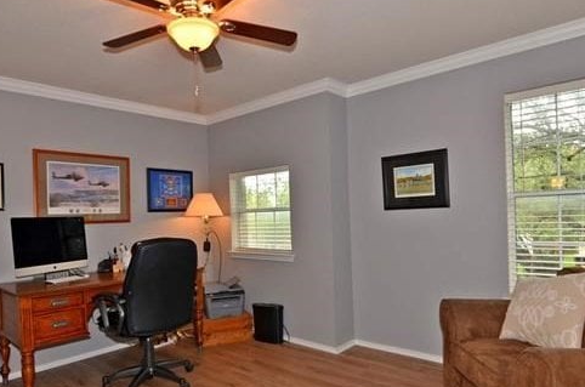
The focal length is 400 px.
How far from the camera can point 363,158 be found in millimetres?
3642

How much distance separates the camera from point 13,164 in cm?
323

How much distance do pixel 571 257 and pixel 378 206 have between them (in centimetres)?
145

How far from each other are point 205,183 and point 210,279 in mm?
1101

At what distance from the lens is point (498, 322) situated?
2.30 m

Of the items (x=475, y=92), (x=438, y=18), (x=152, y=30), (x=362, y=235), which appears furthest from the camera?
(x=362, y=235)

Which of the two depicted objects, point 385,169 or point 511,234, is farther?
point 385,169

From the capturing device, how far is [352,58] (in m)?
3.04

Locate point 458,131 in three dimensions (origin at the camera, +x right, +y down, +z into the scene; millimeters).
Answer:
(1269, -469, 3083)

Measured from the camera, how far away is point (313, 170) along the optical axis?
3.63 metres

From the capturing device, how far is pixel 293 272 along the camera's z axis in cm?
379

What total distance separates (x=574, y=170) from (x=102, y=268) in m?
3.75

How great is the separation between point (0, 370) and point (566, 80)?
4.49 metres

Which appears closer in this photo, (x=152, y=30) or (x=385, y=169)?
(x=152, y=30)

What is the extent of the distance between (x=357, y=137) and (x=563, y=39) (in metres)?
1.64

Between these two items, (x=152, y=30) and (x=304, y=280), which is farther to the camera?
(x=304, y=280)

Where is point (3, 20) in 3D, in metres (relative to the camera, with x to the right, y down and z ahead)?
(-1.61, -0.96, 2.28)

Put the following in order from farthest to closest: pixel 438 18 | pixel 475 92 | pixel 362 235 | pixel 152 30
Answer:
pixel 362 235
pixel 475 92
pixel 438 18
pixel 152 30

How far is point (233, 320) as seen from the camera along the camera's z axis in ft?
12.6

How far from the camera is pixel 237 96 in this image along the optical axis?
390 centimetres

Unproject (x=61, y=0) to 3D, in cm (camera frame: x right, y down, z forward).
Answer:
(-119, -99, 211)

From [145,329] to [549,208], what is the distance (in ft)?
9.36

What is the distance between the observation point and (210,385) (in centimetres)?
285
